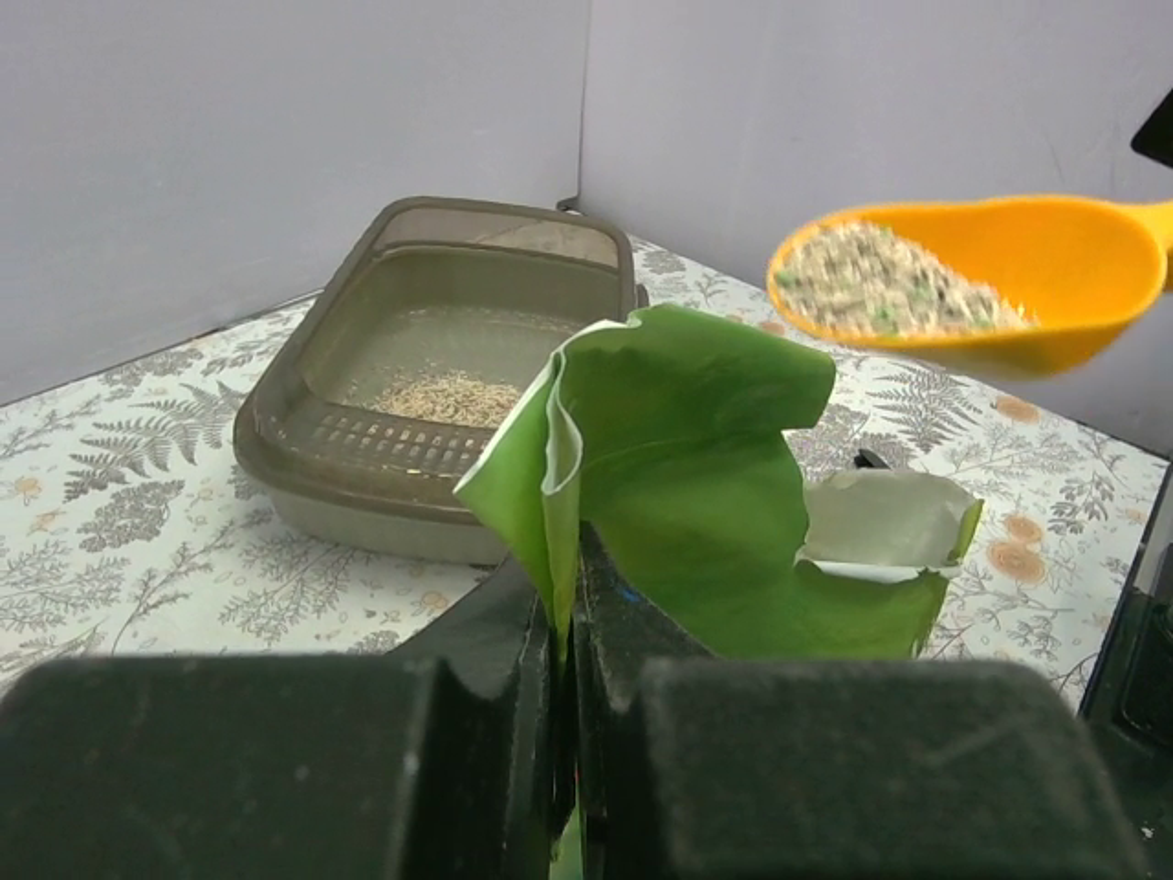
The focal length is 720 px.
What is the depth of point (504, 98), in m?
0.833
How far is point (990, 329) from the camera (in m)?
0.185
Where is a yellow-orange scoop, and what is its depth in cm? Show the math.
Pixel: (1082, 264)
Edge pixels: (768, 287), (1161, 287)
Span in pixels = 1161 - 768 = 393 px
Real span ≈ 11.2 cm
Depth = focal length * real span / span in pixels = 720 * 11.2 / 393 = 20.5 cm
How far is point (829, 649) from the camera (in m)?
0.196
